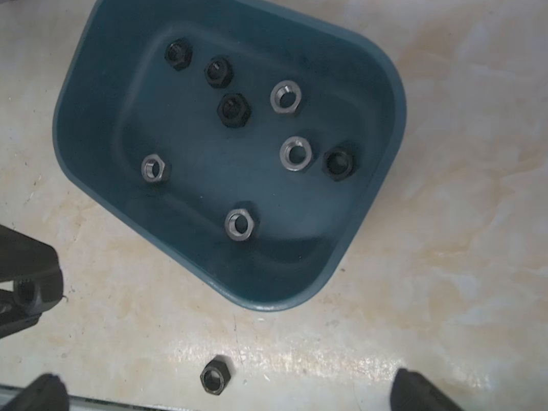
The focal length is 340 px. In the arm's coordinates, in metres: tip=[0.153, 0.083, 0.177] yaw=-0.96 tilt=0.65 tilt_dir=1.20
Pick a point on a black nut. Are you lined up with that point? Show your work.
Black nut: at (235, 109)
Going straight down, the gripper lands at: (306, 291)
Gap right in the image: about -0.067 m
Gap up in the image: about 0.117 m
Image right, in the arm's axes = (cos(yaw), sin(yaw)) = (cos(-0.96), sin(-0.96)) = (0.574, -0.819)
Image up, in the arm's axes = (-sin(yaw), cos(yaw)) = (0.819, 0.574)
Move = gap right * image right + gap up * image up = -0.067 * (0.574, -0.819) + 0.117 * (0.819, 0.574) = (0.057, 0.122) m
Target = tip + move = (0.153, 0.083) + (0.057, 0.122) = (0.210, 0.205) m
Length of the move = sqrt(0.057^2 + 0.122^2) = 0.135 m
Lined up (within 0.02 m)? 0.135 >= 0.02, so no
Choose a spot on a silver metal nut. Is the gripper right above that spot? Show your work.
Silver metal nut: at (238, 220)
Going straight down, the gripper lands at: (306, 291)
Gap right in the image: about -0.066 m
Gap up in the image: about 0.034 m
Image right, in the arm's axes = (cos(yaw), sin(yaw)) = (cos(-0.96), sin(-0.96)) = (0.574, -0.819)
Image up, in the arm's axes = (-sin(yaw), cos(yaw)) = (0.819, 0.574)
Move = gap right * image right + gap up * image up = -0.066 * (0.574, -0.819) + 0.034 * (0.819, 0.574) = (-0.010, 0.074) m
Target = tip + move = (0.153, 0.083) + (-0.010, 0.074) = (0.143, 0.157) m
Length of the move = sqrt((-0.010)^2 + 0.074^2) = 0.075 m
Lined up (within 0.02 m)? 0.075 >= 0.02, so no
